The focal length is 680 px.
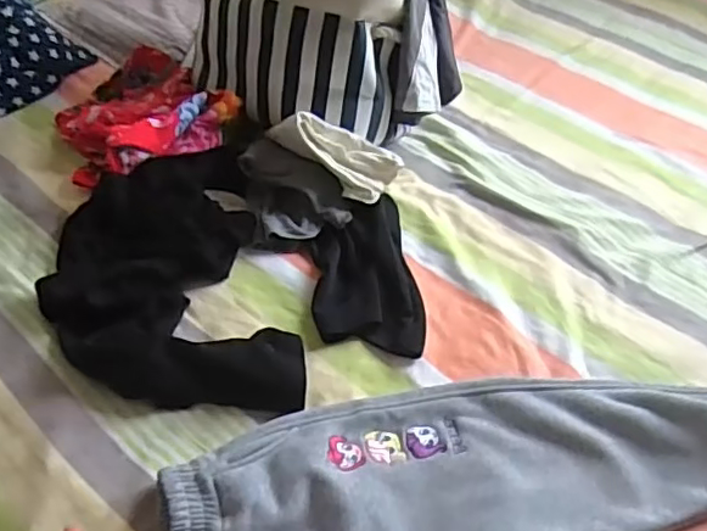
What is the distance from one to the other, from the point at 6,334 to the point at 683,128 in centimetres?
102.7

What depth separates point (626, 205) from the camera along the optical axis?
956 millimetres

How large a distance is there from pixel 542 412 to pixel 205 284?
40.5cm

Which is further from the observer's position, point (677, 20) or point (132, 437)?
point (677, 20)

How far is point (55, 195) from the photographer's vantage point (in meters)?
0.903

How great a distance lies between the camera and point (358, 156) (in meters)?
0.872

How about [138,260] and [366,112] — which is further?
[366,112]

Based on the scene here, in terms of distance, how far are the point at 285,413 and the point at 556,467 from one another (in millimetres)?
272

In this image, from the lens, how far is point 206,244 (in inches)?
32.50

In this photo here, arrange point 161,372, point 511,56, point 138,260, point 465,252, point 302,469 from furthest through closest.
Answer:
point 511,56
point 465,252
point 138,260
point 161,372
point 302,469

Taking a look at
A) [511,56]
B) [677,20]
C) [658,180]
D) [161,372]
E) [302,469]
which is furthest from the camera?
[677,20]

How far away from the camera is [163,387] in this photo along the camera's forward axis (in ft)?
2.288

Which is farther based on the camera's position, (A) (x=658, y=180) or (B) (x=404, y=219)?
(A) (x=658, y=180)

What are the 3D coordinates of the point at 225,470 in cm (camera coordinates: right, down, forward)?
(-11.5, 18.5, 61.8)

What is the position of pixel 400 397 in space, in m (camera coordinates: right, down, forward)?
(0.049, 0.136, 0.701)

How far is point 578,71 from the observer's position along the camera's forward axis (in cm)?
121.9

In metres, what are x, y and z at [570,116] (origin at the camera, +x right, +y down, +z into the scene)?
(0.351, -0.241, 1.099)

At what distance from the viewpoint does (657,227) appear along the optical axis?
36.46 inches

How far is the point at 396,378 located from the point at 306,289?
0.159 m

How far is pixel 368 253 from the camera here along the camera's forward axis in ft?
2.728

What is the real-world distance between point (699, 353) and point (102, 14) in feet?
3.555

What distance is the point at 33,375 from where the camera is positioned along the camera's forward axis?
27.55 inches

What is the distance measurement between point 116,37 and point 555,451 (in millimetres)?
960
